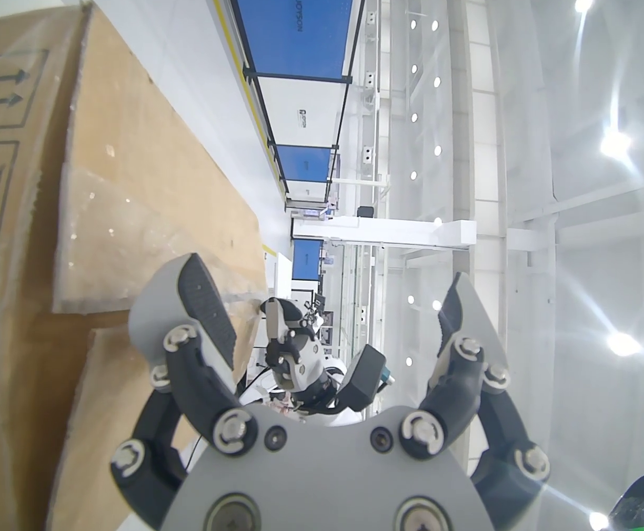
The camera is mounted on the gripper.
- farther-by the point at (503, 180) vs the point at (545, 374): 2.9 feet.
- nearer the camera, the point at (324, 265) or the point at (543, 363): The point at (543, 363).
- depth to the point at (237, 2): 6.1 feet.
- real distance the point at (545, 374) to the point at (503, 180): 10.7 feet.
